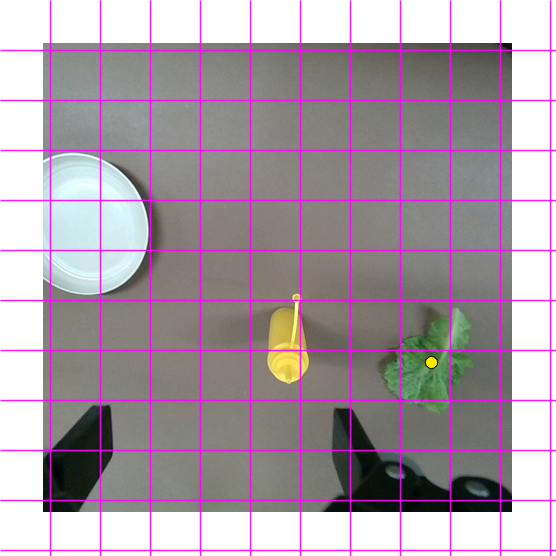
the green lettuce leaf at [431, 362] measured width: 10.2 centimeters
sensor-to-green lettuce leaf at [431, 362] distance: 54.9 centimeters
